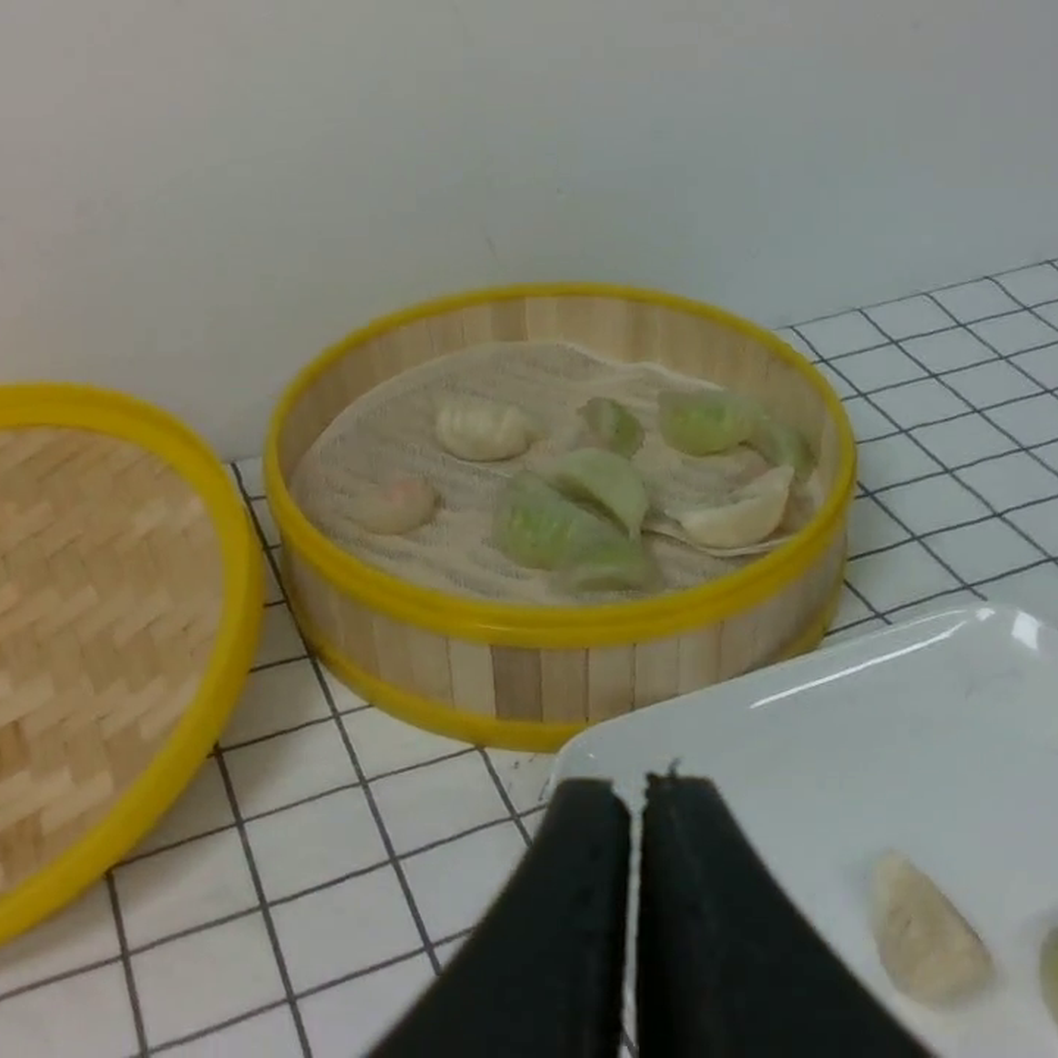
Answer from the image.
Operator: Is the steamer basket near (x=495, y=673) thinner than 100 mm in width?
Robot: No.
Operator: Consider the plate near (x=947, y=744). Is the steamer basket near (x=495, y=673) to its right or its left in the image?
Robot: Left.
